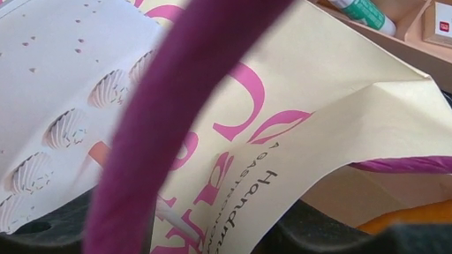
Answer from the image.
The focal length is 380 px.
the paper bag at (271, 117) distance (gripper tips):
3.5 cm
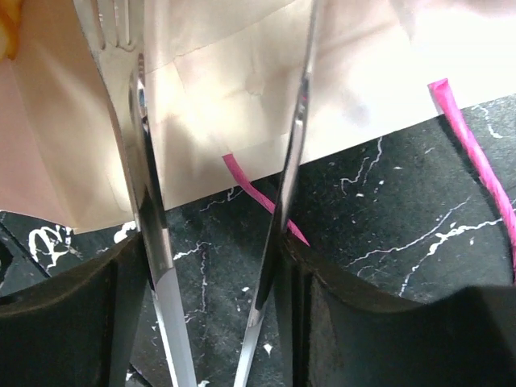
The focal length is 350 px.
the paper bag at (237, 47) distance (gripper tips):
7.7 cm
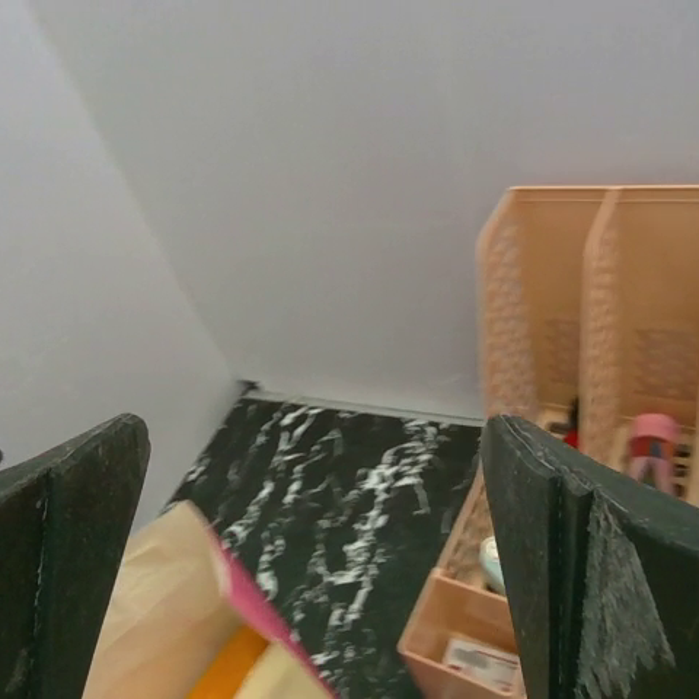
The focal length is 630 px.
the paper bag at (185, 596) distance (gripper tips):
27.5 cm
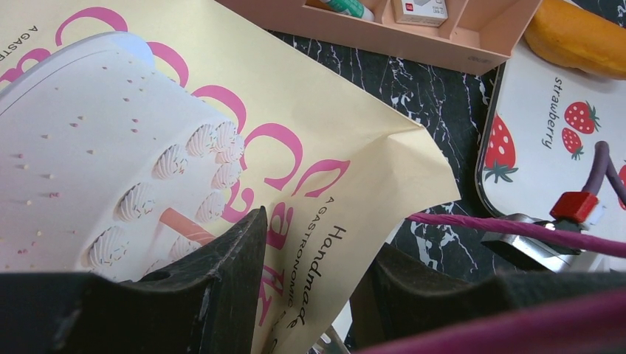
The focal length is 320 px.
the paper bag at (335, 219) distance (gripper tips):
3.7 cm
